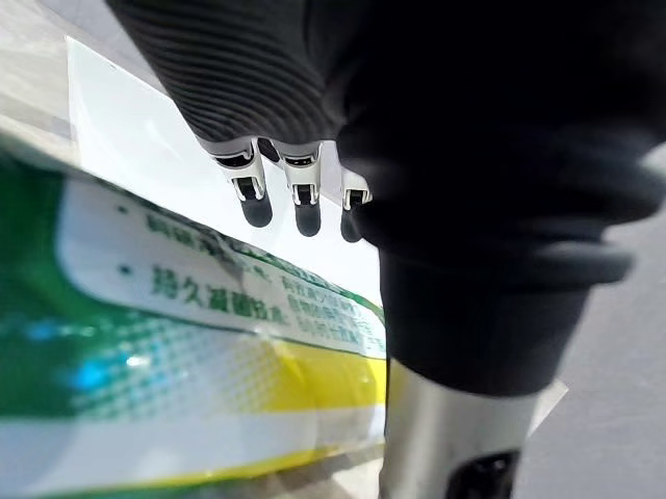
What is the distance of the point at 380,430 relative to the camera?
0.286ft

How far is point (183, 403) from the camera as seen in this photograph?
0.163 ft

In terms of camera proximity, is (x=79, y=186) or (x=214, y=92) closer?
(x=79, y=186)

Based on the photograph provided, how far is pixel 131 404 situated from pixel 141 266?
0.021 meters

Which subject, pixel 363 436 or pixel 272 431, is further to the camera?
pixel 363 436

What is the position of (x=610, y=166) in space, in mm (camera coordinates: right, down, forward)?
(42, -15, 48)

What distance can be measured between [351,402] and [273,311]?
0.031m

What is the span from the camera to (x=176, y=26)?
54mm

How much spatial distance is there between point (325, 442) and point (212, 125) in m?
0.085

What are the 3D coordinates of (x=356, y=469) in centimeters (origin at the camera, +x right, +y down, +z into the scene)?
(0.4, 5.3, 8.0)

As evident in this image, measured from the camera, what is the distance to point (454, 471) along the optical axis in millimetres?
55

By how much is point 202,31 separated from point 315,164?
8.0cm

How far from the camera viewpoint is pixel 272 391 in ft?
0.192

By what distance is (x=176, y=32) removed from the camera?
0.180 feet

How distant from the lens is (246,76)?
6.5 cm

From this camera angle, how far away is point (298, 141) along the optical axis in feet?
0.293

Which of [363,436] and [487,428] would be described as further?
[363,436]

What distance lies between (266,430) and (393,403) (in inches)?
1.04

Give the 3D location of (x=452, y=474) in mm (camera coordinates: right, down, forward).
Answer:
(20, 38, 55)

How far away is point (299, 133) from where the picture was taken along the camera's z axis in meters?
0.084

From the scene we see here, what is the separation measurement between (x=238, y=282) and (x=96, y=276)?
0.022m
